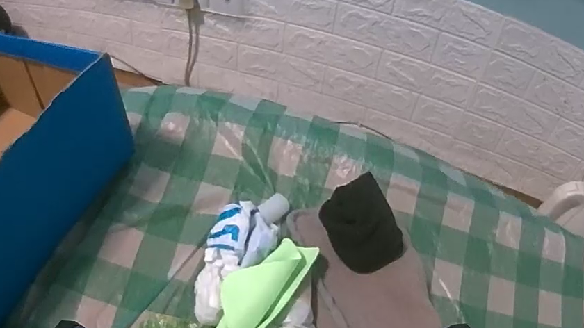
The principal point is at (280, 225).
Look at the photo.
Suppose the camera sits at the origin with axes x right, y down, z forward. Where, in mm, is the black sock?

(71, 11, 304)

